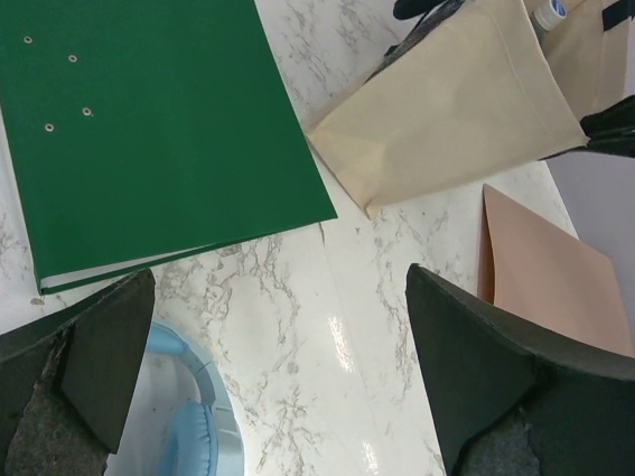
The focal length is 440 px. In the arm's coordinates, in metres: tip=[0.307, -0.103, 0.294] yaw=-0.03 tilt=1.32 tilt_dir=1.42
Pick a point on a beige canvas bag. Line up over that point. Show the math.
Beige canvas bag: at (456, 110)
Spot straight below the gripper: (145, 362)
Error right in the image ≈ 0.228 m
Error up in the image ≈ 0.217 m
Image right, in the arm's axes = (cos(yaw), sin(yaw)) = (cos(-0.03), sin(-0.03)) = (1.000, -0.030)
Image up, in the arm's axes = (-sin(yaw), cos(yaw)) = (0.030, 1.000)
Move = error right × image right + error up × image up = 0.228 × (1.000, -0.030) + 0.217 × (0.030, 1.000) = (0.235, 0.210) m
Target = tip + move = (0.307, -0.103) + (0.235, 0.210) = (0.542, 0.107) m
Length of the move = √(0.235² + 0.210²) = 0.315 m
Lined up before the move (within 0.02 m)? 0.315 ≥ 0.02, so no
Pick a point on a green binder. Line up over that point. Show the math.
Green binder: at (142, 99)
Spot straight below the gripper: (145, 362)
Error right in the image ≈ -0.041 m
Error up in the image ≈ 0.222 m
Image right, in the arm's axes = (cos(yaw), sin(yaw)) = (cos(-0.03), sin(-0.03)) = (1.000, -0.030)
Image up, in the arm's axes = (-sin(yaw), cos(yaw)) = (0.030, 1.000)
Move = error right × image right + error up × image up = -0.041 × (1.000, -0.030) + 0.222 × (0.030, 1.000) = (-0.034, 0.223) m
Target = tip + move = (0.307, -0.103) + (-0.034, 0.223) = (0.273, 0.120) m
Length of the move = √((-0.034)² + 0.223²) = 0.226 m
Lined up before the move (within 0.02 m)? 0.226 ≥ 0.02, so no
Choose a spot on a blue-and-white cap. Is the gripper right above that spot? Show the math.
Blue-and-white cap: at (549, 11)
Spot straight below the gripper: (145, 362)
Error right in the image ≈ 0.311 m
Error up in the image ≈ 0.320 m
Image right, in the arm's axes = (cos(yaw), sin(yaw)) = (cos(-0.03), sin(-0.03)) = (1.000, -0.030)
Image up, in the arm's axes = (-sin(yaw), cos(yaw)) = (0.030, 1.000)
Move = error right × image right + error up × image up = 0.311 × (1.000, -0.030) + 0.320 × (0.030, 1.000) = (0.321, 0.311) m
Target = tip + move = (0.307, -0.103) + (0.321, 0.311) = (0.628, 0.208) m
Length of the move = √(0.321² + 0.311²) = 0.447 m
Lined up (within 0.02 m)? 0.447 ≥ 0.02, so no
